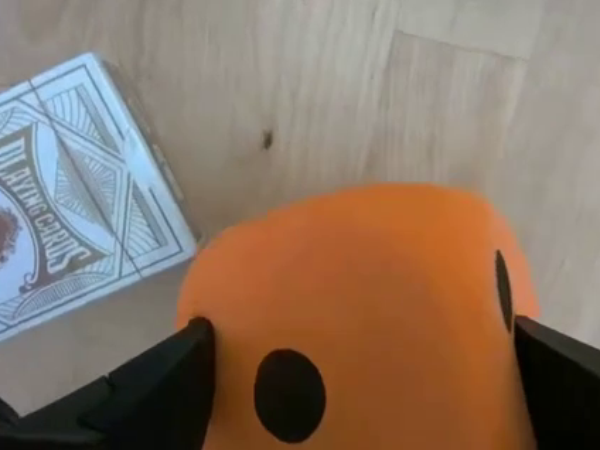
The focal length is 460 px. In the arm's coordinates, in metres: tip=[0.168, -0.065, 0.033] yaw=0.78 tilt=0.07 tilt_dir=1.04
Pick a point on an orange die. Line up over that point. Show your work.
Orange die: at (355, 340)
Spot straight below the gripper: (359, 335)
Error right in the image ≈ -0.004 m
Error up in the image ≈ 0.011 m
Image right, in the arm's axes = (cos(yaw), sin(yaw)) = (cos(0.78), sin(0.78)) = (0.711, 0.703)
Image up, in the arm's axes = (-sin(yaw), cos(yaw)) = (-0.703, 0.711)
Move = error right × image right + error up × image up = -0.004 × (0.711, 0.703) + 0.011 × (-0.703, 0.711) = (-0.011, 0.005) m
New position = tip + move = (0.168, -0.065) + (-0.011, 0.005) = (0.157, -0.060) m
Length of the move = √((-0.011)² + 0.005²) = 0.012 m
Lined up before the move (within 0.02 m)? 0.012 < 0.02, so yes
